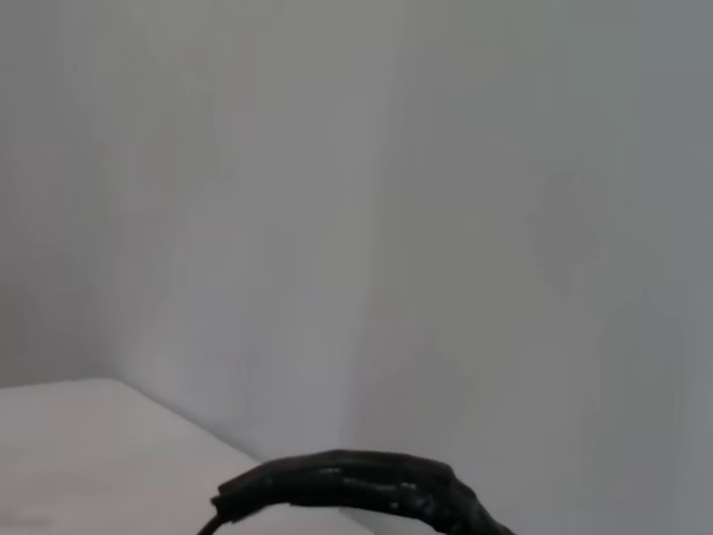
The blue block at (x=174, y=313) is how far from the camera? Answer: no blue block in view
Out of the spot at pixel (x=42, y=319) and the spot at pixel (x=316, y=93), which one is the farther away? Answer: the spot at pixel (x=42, y=319)
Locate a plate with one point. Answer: plate not found
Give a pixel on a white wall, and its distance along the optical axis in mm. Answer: (x=446, y=223), 535 millimetres
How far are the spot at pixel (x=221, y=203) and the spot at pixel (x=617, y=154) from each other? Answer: 422 millimetres
